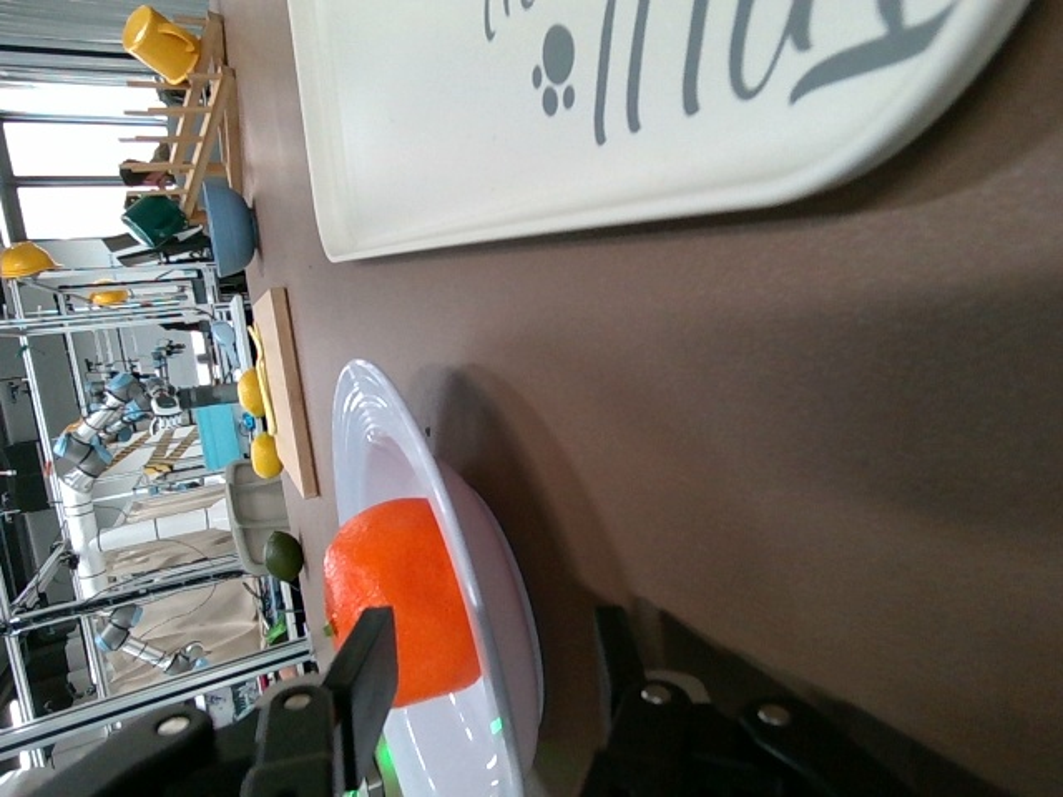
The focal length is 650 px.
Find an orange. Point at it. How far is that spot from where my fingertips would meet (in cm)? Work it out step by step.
Where the fingertips would meet: at (493, 635), depth ~ 16.4 cm
Orange: at (386, 560), depth ~ 20.8 cm
Ahead = object depth - fingertip depth = 20.8 - 16.4 = 4.4 cm
Right of the fingertips ~ -3.8 cm
Down from the fingertips ~ -0.8 cm
Distance = sqrt(ahead**2 + right**2 + down**2) = sqrt(4.4**2 + (-3.8)**2 + (-0.8)**2) = 5.9 cm
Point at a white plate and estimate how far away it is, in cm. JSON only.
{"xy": [462, 743], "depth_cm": 27.6}
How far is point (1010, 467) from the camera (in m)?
0.08
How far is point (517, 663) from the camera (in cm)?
18.3
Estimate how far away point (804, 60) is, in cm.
9.1
